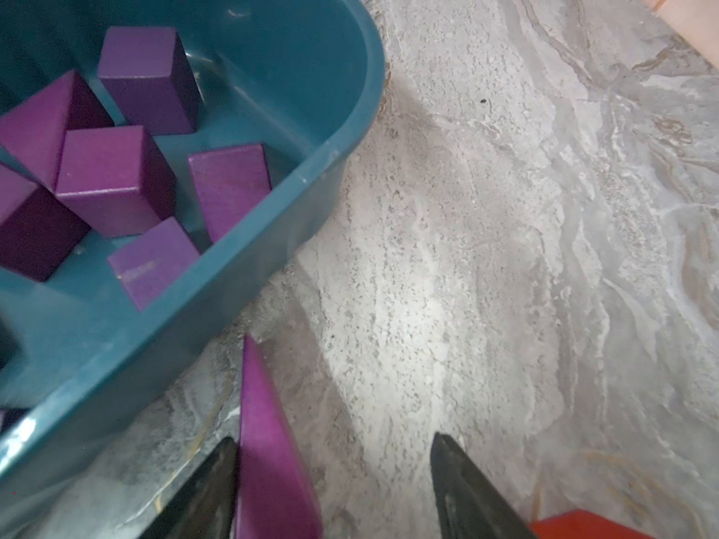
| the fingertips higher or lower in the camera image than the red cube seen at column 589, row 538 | Higher |
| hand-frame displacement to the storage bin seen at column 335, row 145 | 0 inches to the left, 3 inches up, 1 inch forward |
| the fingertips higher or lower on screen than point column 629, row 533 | Higher |
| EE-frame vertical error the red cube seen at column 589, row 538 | 1 inch down |
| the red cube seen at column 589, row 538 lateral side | Right |
